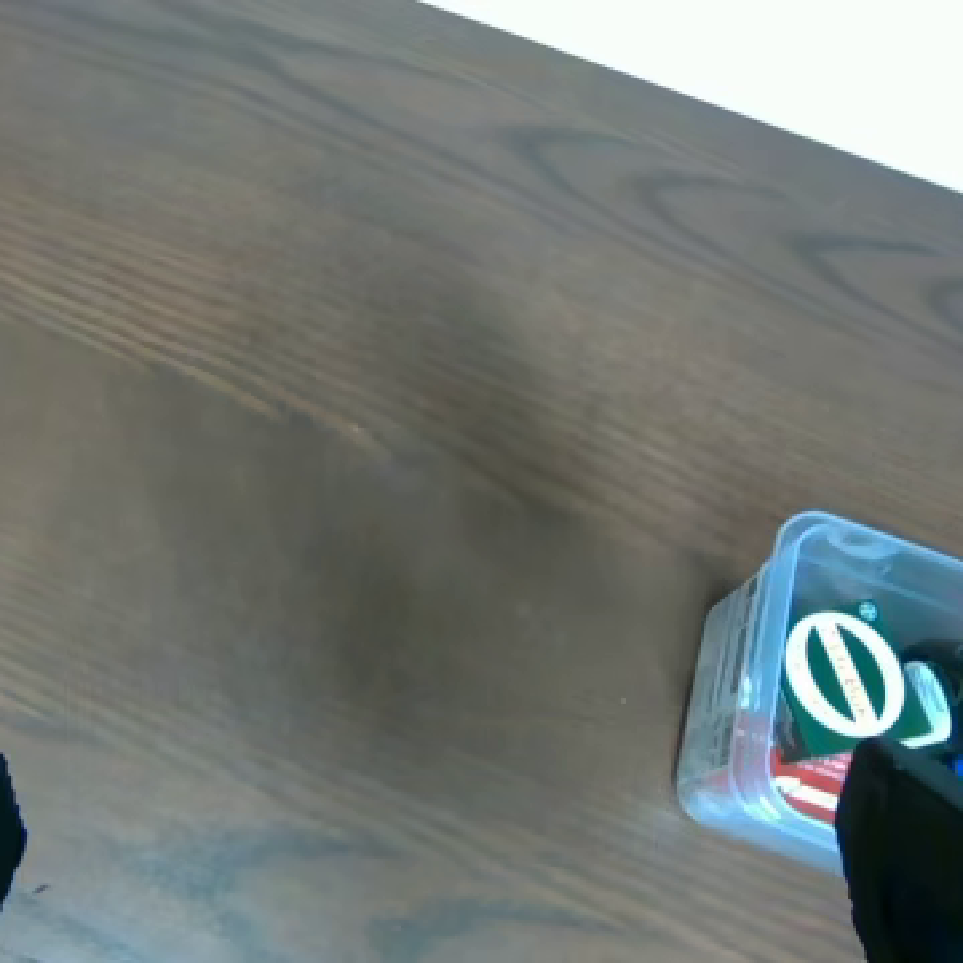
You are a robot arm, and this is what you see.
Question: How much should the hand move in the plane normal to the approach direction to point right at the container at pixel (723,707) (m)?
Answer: right: 0.137 meters and down: 0.179 meters

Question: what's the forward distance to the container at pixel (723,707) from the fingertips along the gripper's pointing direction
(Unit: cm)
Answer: 22.3 centimeters

